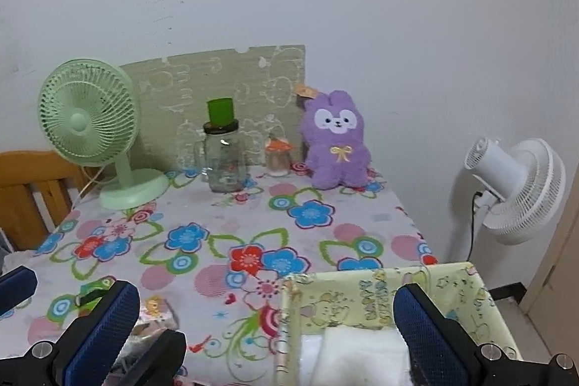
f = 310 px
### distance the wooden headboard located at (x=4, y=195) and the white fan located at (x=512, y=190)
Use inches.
57.9

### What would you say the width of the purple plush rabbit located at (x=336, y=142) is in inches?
4.8

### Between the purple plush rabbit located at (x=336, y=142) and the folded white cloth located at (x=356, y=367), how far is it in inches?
17.3

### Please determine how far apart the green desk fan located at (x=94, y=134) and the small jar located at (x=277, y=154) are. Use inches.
14.6

